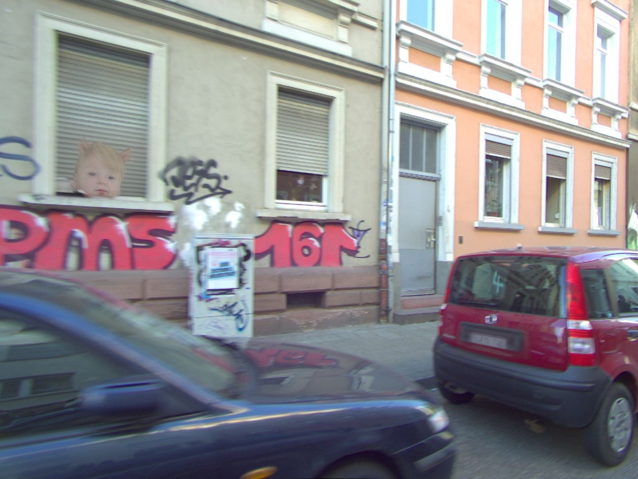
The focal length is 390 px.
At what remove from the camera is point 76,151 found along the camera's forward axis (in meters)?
5.42

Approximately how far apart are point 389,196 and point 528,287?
3.20 meters

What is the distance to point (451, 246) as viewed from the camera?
775cm

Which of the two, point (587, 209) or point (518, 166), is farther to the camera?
point (587, 209)

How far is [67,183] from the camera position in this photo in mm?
4940

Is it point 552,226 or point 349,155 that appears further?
point 552,226

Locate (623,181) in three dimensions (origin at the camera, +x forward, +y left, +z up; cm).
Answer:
(1106, -885, 163)

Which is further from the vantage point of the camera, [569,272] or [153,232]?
[153,232]

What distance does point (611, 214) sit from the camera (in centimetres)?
1077

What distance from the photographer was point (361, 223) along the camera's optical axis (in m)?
6.71

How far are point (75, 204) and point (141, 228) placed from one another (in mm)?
756

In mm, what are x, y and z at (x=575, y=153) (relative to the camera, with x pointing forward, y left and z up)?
(9915, -6664, 2129)

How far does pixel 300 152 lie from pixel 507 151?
16.8 feet

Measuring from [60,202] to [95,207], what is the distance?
0.36m

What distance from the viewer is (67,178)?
5308mm

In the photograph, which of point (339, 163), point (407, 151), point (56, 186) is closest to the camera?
point (56, 186)

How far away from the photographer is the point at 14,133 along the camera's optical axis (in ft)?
14.7

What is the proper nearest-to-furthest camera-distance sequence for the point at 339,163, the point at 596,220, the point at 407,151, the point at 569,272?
the point at 569,272 → the point at 339,163 → the point at 407,151 → the point at 596,220

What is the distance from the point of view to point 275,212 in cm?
588

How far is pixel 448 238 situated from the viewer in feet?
25.3

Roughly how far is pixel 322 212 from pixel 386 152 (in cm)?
165

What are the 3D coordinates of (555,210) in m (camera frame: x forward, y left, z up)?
(9.94, -6.15, 0.72)

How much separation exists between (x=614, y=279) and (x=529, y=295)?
31.4 inches
